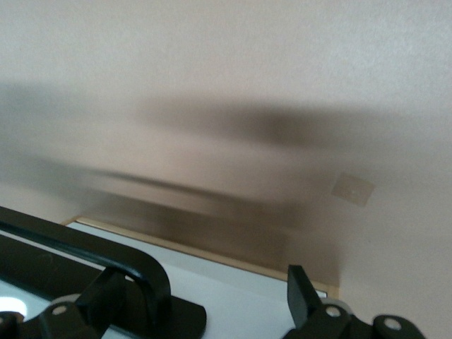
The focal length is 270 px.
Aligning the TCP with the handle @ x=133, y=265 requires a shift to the left.
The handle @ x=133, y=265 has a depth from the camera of 13.8 centimeters.
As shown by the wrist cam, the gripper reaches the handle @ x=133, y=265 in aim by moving up.
